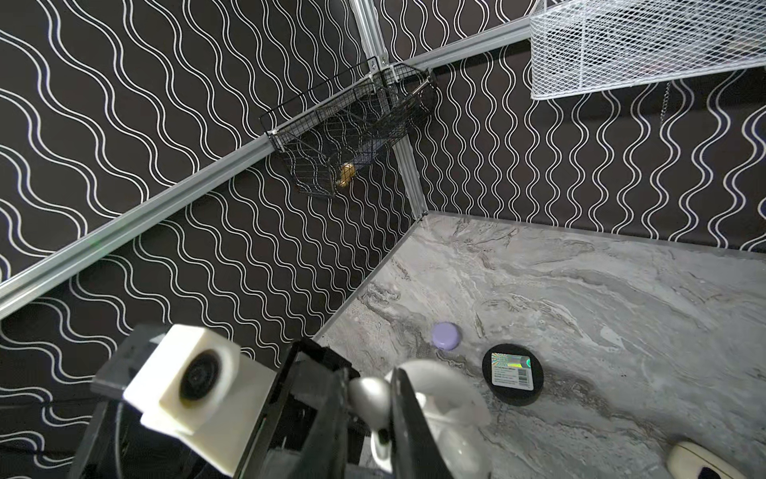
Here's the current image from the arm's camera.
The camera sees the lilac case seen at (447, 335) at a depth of 49 centimeters.
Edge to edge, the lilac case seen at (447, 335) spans 6 centimeters.
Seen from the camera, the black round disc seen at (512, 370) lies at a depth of 40 centimeters.
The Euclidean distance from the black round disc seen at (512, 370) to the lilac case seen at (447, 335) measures 12 centimeters.
